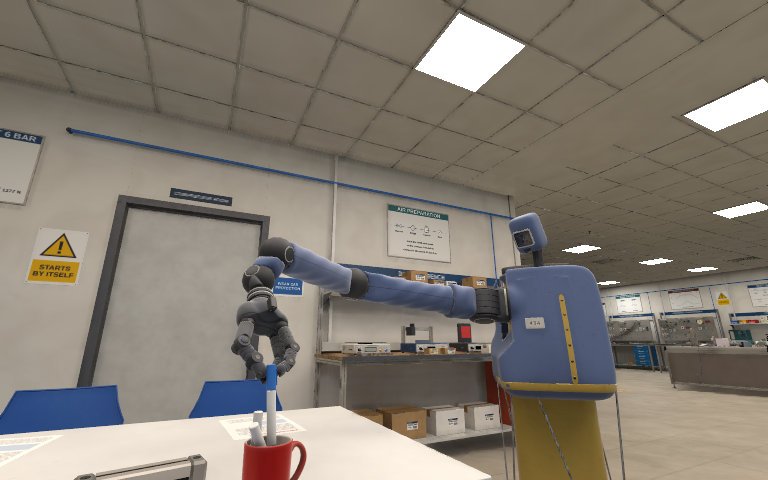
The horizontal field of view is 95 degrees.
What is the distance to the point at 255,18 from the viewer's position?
2.26 meters

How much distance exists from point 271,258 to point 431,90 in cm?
249.6

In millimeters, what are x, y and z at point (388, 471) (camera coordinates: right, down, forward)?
(9, 481, 734)

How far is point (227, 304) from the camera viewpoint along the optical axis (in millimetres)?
3117

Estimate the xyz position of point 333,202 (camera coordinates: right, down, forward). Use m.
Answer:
(-0.532, -0.395, 3.718)

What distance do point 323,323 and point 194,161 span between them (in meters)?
1.92

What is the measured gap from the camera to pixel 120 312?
2.76m

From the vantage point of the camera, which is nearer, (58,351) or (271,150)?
(58,351)

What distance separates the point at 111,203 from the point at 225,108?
1.22 metres

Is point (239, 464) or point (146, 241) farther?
point (146, 241)

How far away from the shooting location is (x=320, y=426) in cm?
112.2

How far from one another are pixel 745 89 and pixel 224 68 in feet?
13.72

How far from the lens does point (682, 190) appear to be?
4876mm

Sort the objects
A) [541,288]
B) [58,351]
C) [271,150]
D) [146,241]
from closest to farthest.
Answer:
1. [541,288]
2. [58,351]
3. [146,241]
4. [271,150]

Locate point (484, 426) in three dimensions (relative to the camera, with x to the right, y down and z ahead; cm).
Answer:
(95.5, 177.2, 335.4)

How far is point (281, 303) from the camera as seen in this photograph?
10.715 ft

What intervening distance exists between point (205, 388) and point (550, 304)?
5.286ft

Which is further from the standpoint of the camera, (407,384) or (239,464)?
(407,384)

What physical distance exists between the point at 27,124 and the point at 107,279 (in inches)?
53.70

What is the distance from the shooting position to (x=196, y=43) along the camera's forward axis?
2.45 m

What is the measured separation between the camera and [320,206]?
12.086 ft

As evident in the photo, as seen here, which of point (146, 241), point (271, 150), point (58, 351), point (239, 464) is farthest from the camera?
point (271, 150)

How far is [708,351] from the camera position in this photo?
23.554 feet
